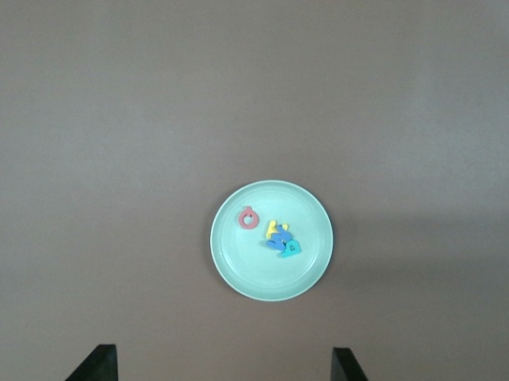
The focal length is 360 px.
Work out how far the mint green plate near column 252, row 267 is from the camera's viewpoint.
616 mm
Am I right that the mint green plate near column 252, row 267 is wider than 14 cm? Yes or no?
yes
